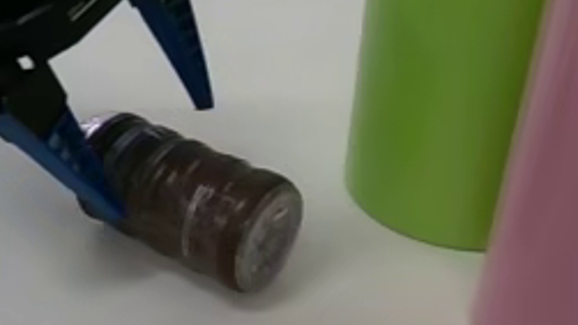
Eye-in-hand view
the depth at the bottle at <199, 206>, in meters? 0.450 m.
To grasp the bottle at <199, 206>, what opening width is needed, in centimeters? 6.0 cm.
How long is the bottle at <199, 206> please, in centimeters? 10.5 cm.
